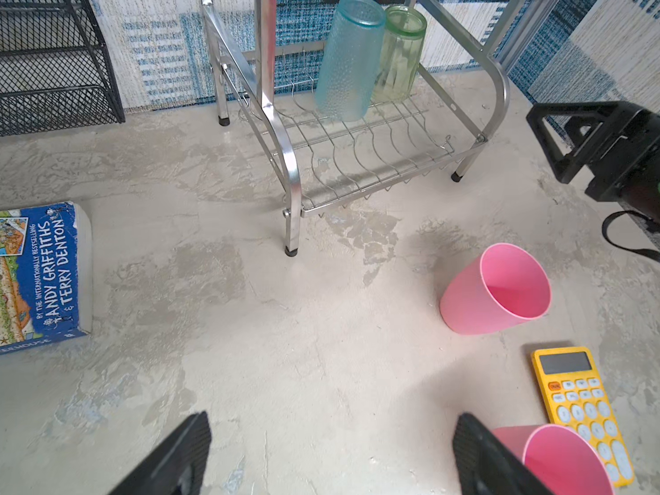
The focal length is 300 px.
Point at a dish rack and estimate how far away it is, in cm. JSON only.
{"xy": [366, 155], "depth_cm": 48.4}
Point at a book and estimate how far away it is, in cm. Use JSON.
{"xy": [6, 263], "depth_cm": 28.9}
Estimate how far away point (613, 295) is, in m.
0.458
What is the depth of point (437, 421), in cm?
33.0
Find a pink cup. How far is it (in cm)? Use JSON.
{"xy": [506, 266], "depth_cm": 34.2}
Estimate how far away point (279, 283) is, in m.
0.364
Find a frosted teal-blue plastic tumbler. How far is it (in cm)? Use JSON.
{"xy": [354, 43], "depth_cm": 35.3}
